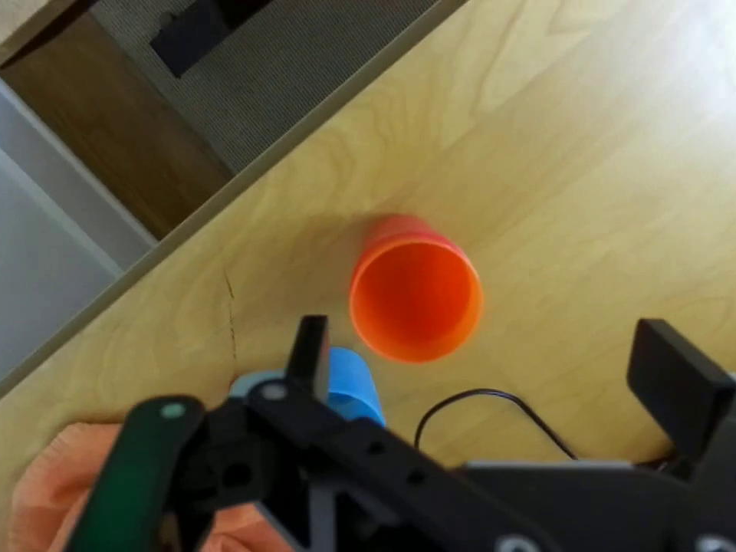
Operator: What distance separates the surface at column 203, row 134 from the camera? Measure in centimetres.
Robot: 113.1cm
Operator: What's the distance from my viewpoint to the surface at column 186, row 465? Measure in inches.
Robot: 3.8in
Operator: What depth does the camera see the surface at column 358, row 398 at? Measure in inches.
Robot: 14.7in
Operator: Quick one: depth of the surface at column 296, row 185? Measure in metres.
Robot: 0.399m
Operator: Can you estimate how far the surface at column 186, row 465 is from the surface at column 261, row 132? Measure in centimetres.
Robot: 109.2cm
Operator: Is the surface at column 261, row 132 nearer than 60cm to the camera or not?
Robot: no
